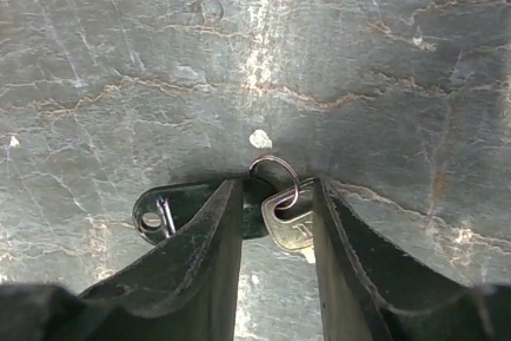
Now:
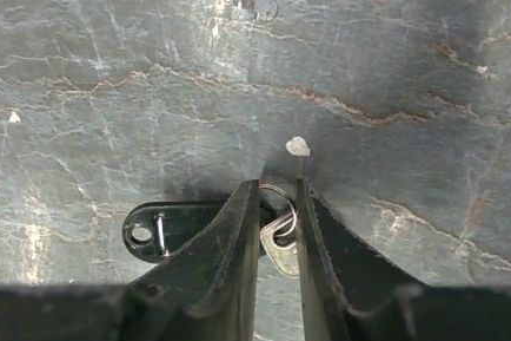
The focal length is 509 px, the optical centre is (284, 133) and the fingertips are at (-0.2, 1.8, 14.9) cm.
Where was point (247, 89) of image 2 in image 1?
[207, 89]
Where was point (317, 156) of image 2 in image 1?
[279, 146]
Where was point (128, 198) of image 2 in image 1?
[118, 207]
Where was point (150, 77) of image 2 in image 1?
[121, 89]
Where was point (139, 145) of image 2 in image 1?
[121, 154]
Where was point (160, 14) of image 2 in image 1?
[123, 29]
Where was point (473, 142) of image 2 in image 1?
[423, 114]
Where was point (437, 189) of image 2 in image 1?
[397, 167]
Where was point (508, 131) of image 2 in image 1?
[454, 100]
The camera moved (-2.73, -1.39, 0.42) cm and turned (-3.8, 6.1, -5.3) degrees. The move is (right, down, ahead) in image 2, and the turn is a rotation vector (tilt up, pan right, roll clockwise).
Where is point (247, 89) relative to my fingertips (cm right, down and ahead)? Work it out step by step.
In image 1: (207, 89)
Lens distortion: small
Without the rotation = (207, 89) rotated by (3.8, -6.1, 5.3) degrees = (156, 44)
Disparity in x = 156 - 247 = -91 px
Pixels from centre = 156 - 284 = -128 px
Depth = (focal length × move right - pixels from centre × move ahead) / disparity = (509 × (-2.73) - (-128) × 0.42) / (-91) = (-1389.57 - (-53.76)) / (-91) = -1335.81 / (-91) = 14.7 cm
Right of the camera = (x - centre x) × depth / focal length = (247 - 284) × 14.7 / 509 = -1.1 cm
Down from the camera = (y - centre y) × depth / focal length = (89 - 133) × 14.7 / 509 = -1.3 cm
Offset = (right, down, depth) - fingertips = (-1.1, -1.3, 14.7) - (-0.2, 1.8, 14.9) = (-0.9, -3.1, -0.2) cm
Between the fingers? no
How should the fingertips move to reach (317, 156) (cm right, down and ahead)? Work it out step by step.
In image 1: (279, 146)
Lens distortion: small
Without the rotation = (279, 146) rotated by (3.8, -6.1, 5.3) degrees = (225, 109)
Disparity in x = 225 - 317 = -92 px
Pixels from centre = 225 - 284 = -59 px
Depth = (focal length × move right - pixels from centre × move ahead) / disparity = (509 × (-2.73) - (-59) × 0.42) / (-92) = (-1389.57 - (-24.78)) / (-92) = -1364.79 / (-92) = 14.8 cm
Right of the camera = (x - centre x) × depth / focal length = (317 - 284) × 14.8 / 509 = 1.0 cm
Down from the camera = (y - centre y) × depth / focal length = (156 - 133) × 14.8 / 509 = 0.7 cm
Offset = (right, down, depth) - fingertips = (1.0, 0.7, 14.8) - (-0.2, 1.8, 14.9) = (1.2, -1.1, -0.1) cm
Between the fingers? maybe
